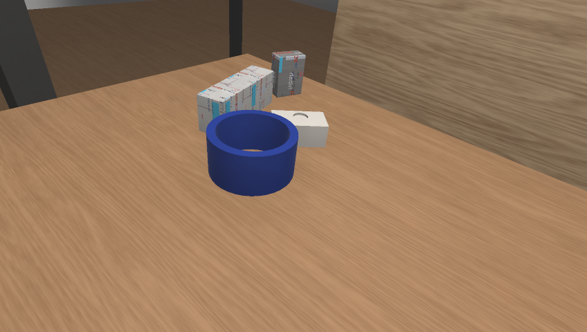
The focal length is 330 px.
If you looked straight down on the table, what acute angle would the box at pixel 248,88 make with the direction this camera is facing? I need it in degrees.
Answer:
21°
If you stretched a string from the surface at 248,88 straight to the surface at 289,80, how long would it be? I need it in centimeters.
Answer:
11.1 centimeters
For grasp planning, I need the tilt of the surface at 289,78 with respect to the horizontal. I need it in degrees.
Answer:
90°
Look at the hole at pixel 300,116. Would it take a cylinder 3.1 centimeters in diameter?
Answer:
no
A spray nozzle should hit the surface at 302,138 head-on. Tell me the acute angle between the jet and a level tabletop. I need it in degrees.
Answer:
0°
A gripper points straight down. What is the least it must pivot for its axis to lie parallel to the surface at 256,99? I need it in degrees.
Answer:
0°
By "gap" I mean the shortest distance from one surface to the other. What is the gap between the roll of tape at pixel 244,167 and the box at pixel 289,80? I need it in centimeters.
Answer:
14.4 centimeters
